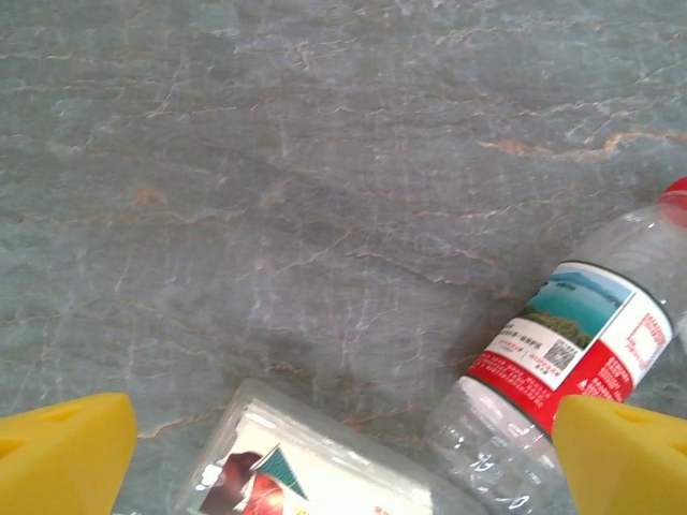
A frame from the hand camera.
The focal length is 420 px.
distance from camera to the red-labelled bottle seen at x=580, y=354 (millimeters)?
Depth: 199 millimeters.

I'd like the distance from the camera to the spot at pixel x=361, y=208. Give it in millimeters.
It's roughly 265 millimeters from the lens.

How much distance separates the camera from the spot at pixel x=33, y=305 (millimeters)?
About 232 millimeters from the camera.

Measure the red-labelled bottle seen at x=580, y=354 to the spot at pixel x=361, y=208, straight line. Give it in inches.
It's about 5.6 inches.

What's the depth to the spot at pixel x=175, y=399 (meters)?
Roughly 0.229 meters.

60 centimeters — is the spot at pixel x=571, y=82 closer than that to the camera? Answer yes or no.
Yes.

